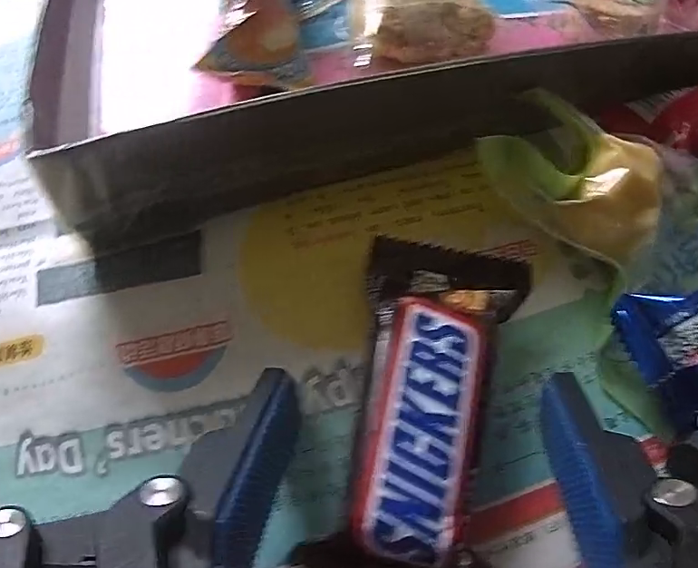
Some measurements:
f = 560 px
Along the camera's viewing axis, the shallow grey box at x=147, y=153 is 12.5cm out.
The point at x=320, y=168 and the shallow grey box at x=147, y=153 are 4.9cm apart.
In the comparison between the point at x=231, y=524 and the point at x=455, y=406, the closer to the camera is the point at x=231, y=524.
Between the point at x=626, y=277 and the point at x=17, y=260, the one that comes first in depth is the point at x=626, y=277.
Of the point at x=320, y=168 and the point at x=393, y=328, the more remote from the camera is the point at x=320, y=168.
